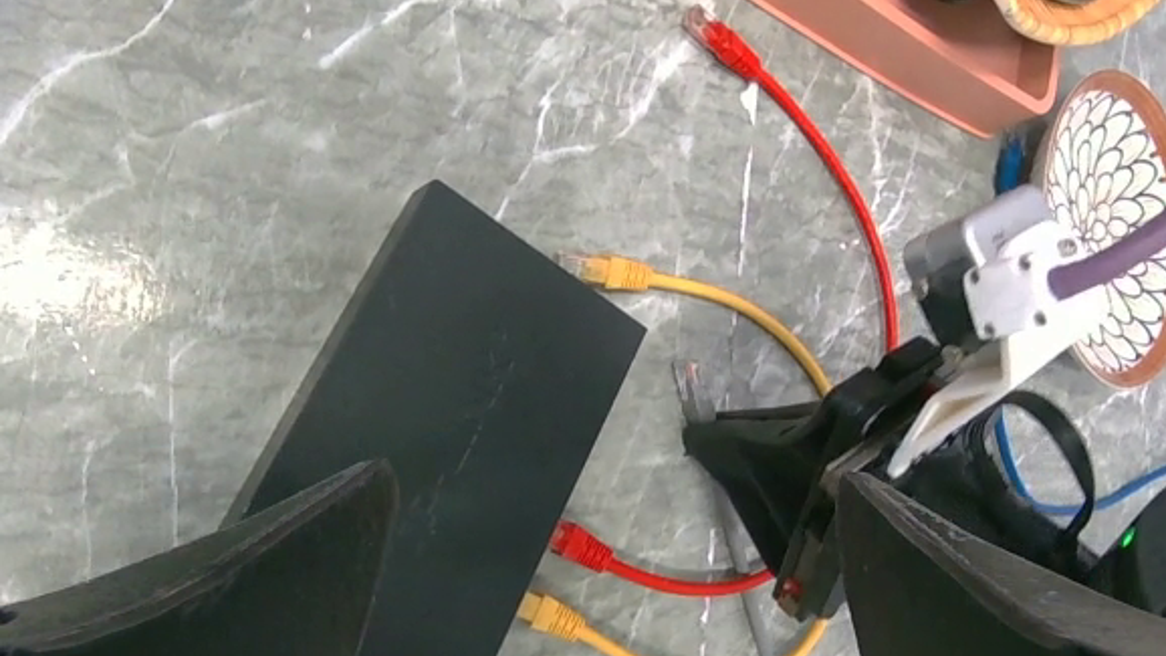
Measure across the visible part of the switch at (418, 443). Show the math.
Actual span ≈ 10.0 cm
Edges: (304, 380), (556, 520)
Apparent span = √((556 - 304)² + (520 - 380)²) = 288 px
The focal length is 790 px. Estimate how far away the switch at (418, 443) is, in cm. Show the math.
Distance from the camera = focal length · actual span / apparent span = 790 · 10.0 / 288 = 27.4 cm
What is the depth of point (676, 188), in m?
0.35
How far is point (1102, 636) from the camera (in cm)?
7.2
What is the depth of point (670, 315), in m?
0.35
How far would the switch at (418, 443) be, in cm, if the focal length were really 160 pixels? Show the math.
Distance from the camera = focal length · actual span / apparent span = 160 · 10.0 / 288 = 5.6 cm
